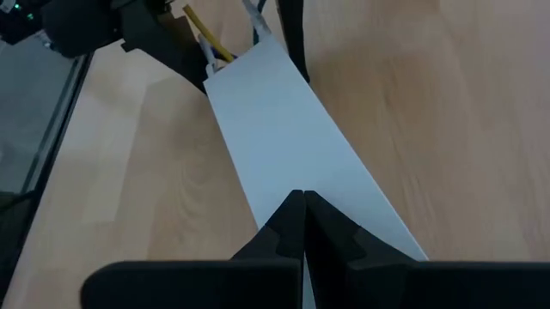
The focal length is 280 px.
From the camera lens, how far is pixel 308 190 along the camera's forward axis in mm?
110

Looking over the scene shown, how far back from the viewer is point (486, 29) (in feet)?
0.566

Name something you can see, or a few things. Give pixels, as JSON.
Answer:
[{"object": "white channel", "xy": [292, 163]}]

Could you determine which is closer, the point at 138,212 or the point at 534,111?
the point at 534,111

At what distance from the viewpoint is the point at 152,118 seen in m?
0.273

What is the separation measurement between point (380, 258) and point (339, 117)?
5.60 inches

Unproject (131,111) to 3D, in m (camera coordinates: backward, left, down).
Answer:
(-0.292, 0.152, -0.047)

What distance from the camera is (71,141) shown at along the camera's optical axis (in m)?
0.317

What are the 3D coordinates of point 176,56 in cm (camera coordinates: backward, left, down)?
(-16.5, 5.9, -5.9)

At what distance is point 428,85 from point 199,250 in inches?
7.30

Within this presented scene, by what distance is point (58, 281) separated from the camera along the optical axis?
235mm

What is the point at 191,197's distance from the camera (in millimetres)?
214

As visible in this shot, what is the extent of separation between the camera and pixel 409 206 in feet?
0.492

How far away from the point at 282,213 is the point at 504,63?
0.167 meters

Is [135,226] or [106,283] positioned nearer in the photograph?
[106,283]

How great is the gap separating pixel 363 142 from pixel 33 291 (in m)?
0.303

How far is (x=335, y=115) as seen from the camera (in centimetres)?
19.2

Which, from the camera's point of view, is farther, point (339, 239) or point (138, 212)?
point (138, 212)
